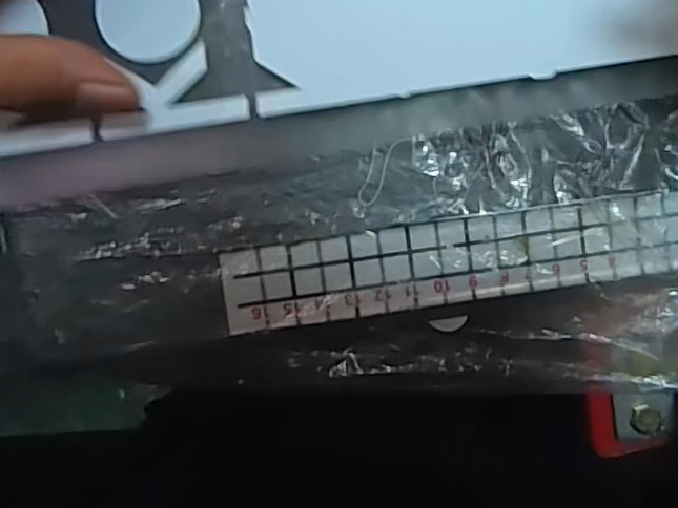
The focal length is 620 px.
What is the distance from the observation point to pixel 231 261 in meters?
0.219

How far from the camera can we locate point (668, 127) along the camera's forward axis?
0.194 m

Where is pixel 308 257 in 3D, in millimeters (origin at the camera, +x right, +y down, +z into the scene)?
(-8, 0, 217)

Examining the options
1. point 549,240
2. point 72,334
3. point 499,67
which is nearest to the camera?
point 499,67

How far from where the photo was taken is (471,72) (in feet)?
0.617

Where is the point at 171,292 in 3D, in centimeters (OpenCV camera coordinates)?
(-5.2, 1.1, 22.1)

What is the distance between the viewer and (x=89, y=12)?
0.205 metres

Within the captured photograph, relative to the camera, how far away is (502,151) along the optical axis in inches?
7.99

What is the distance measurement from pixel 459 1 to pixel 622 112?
0.068m

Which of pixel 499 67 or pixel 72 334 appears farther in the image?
pixel 72 334

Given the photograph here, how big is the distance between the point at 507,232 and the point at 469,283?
22 mm

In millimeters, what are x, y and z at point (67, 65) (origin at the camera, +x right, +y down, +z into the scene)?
(-65, -48, 164)

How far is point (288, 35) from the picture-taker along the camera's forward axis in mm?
197

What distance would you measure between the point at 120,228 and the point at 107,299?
0.080 feet

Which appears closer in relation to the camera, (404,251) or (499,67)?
(499,67)

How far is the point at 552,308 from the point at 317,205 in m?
0.097

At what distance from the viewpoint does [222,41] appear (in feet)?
0.659

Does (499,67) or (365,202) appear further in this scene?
(365,202)

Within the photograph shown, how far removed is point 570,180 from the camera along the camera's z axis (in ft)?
0.660

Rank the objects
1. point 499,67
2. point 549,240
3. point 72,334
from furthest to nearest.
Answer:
point 72,334 → point 549,240 → point 499,67

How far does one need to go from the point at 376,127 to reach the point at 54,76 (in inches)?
3.58

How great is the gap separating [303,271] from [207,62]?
0.075 metres

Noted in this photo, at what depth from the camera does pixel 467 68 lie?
0.188 meters
